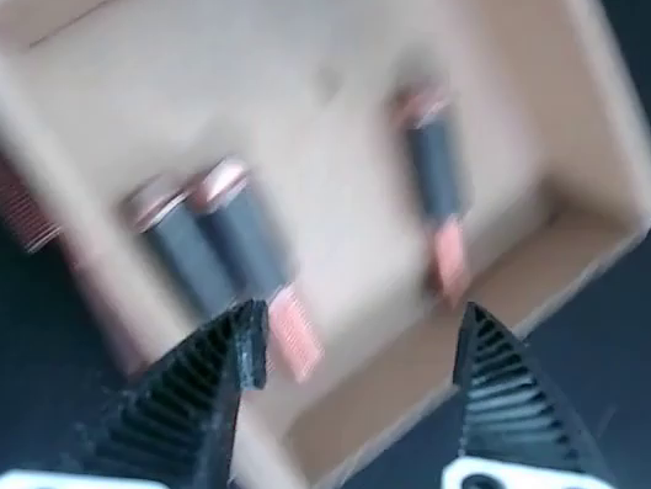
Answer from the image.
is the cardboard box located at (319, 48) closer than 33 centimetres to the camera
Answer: Yes
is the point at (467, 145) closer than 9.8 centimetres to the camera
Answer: No
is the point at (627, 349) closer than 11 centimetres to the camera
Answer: No
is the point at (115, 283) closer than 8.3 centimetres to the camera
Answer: No
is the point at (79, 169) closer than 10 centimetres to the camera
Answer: No
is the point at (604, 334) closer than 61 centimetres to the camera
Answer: Yes
